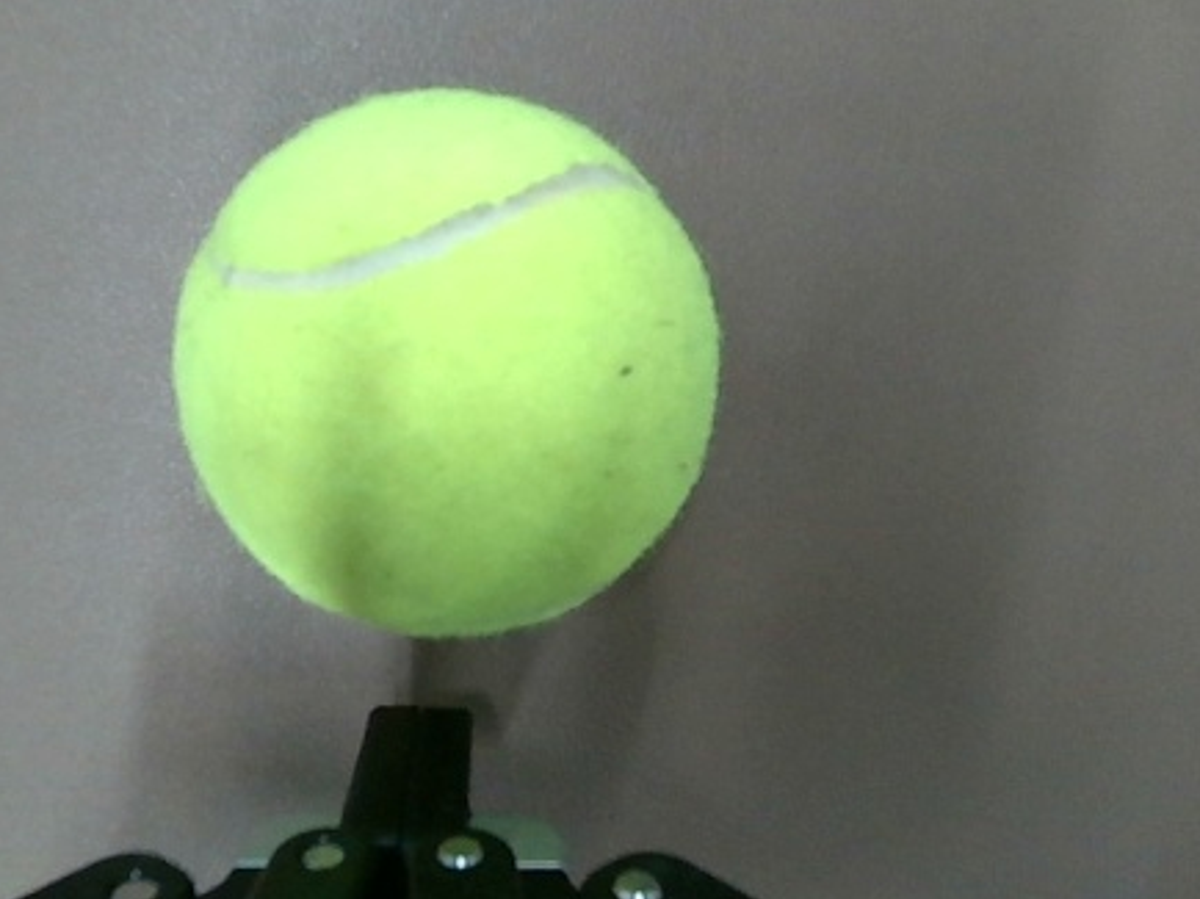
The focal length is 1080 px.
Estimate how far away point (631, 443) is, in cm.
11.5
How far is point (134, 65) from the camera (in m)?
0.17
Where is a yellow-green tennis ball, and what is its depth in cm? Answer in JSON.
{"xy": [449, 338], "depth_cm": 10.8}
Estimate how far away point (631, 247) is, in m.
0.12
